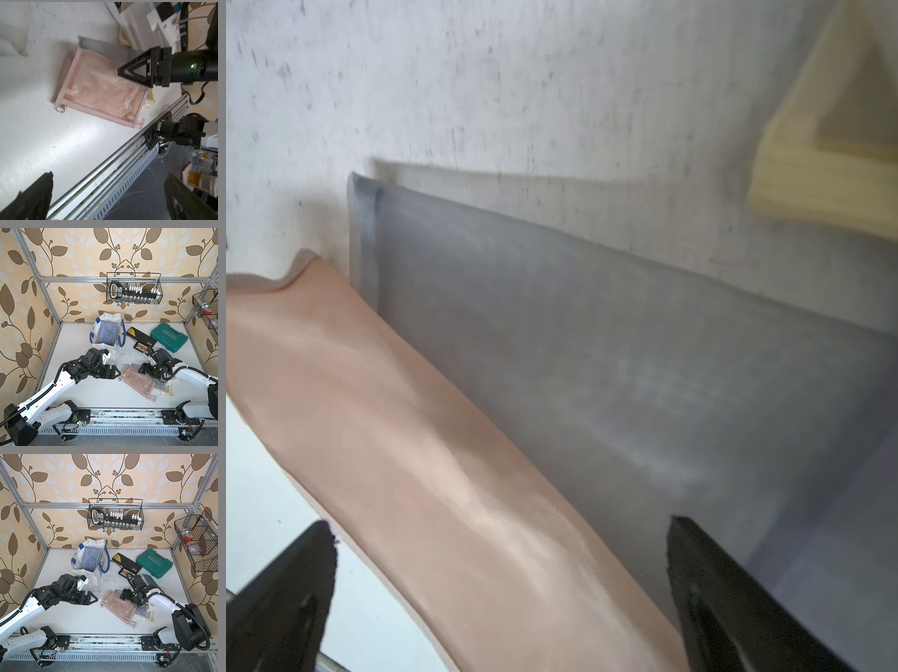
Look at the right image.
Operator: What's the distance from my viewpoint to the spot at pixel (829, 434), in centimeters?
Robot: 11.3 cm
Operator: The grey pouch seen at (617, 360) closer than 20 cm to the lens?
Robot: Yes
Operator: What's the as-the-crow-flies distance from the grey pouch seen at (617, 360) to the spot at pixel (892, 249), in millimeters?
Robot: 66 mm
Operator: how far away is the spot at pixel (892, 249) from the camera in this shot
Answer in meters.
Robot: 0.099 m
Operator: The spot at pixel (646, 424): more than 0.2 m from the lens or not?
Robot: No
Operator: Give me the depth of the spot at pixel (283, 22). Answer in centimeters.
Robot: 12.8 cm
